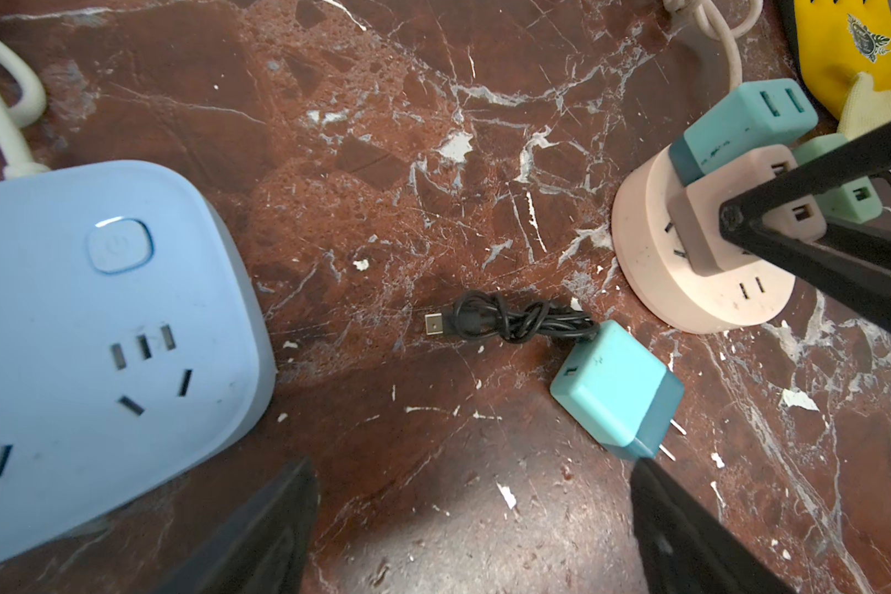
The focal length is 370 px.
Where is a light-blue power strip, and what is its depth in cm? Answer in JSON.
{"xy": [91, 341], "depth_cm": 10.8}
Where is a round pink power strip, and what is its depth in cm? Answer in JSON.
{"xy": [707, 295], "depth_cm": 18.3}
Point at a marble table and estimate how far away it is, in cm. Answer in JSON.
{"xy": [404, 111], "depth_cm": 19.3}
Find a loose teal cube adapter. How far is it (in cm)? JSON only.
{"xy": [616, 388], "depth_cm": 15.8}
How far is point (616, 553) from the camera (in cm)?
16.6
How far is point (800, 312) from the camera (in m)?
0.239
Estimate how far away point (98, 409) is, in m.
0.104
